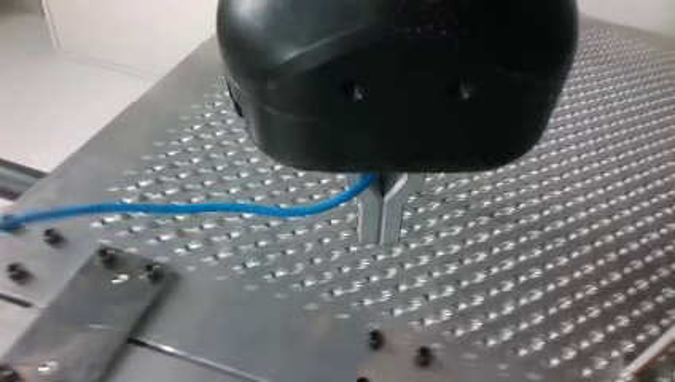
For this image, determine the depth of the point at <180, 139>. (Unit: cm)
40.0 centimetres
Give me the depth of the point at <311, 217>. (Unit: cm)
35.7 centimetres
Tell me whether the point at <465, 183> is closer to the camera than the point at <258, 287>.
no
